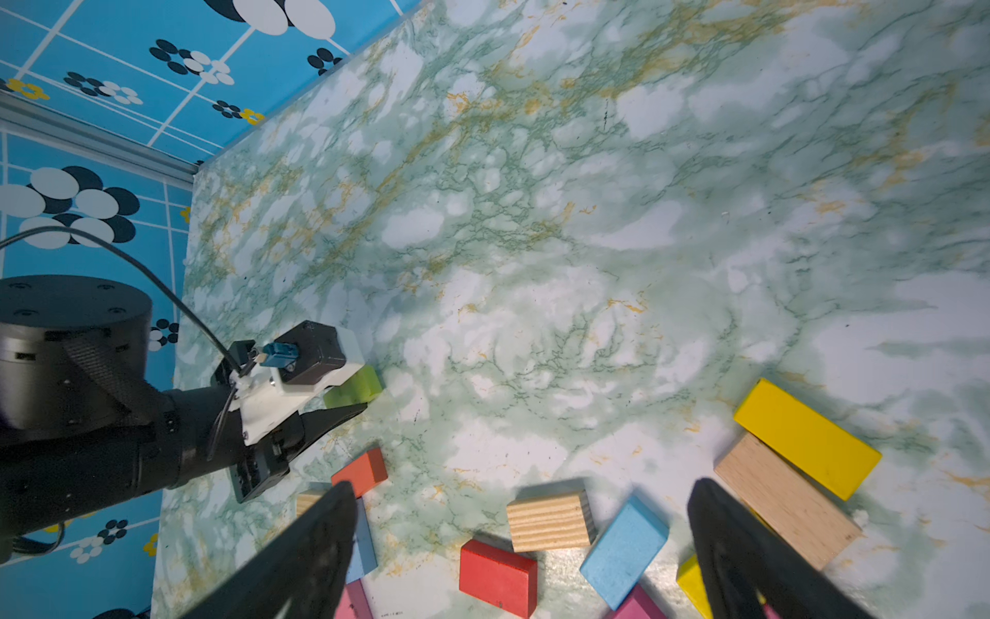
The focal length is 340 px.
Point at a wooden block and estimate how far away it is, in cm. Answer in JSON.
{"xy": [820, 448], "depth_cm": 17.7}
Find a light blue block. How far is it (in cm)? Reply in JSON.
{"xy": [627, 547], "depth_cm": 21.1}
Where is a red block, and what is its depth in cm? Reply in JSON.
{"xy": [496, 572], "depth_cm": 24.4}
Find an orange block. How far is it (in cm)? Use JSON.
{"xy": [366, 473], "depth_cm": 31.2}
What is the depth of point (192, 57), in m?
0.48
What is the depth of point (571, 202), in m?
0.27
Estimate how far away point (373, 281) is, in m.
0.36
